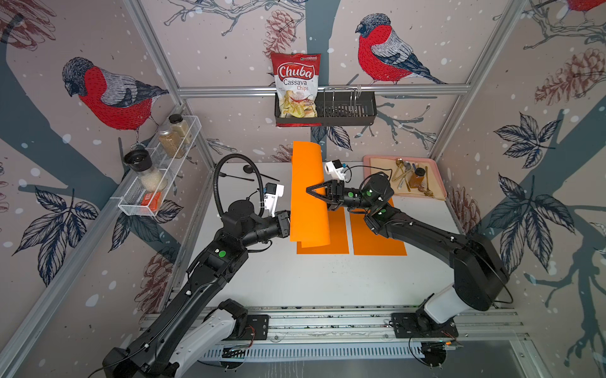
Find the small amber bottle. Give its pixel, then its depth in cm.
(416, 180), 107.2 cm
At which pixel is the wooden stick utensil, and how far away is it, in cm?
(426, 167), 120.0 cm
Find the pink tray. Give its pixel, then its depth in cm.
(367, 159), 124.4 cm
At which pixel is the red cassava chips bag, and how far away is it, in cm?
(297, 75), 83.3 cm
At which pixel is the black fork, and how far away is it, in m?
(221, 174), 1.198 m
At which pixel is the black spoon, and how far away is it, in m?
(247, 169), 1.184 m
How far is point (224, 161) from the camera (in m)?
0.50
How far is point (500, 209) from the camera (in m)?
0.83
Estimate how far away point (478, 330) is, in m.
0.75
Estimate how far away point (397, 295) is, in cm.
81.5
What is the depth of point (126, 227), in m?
0.71
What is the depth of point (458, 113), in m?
1.01
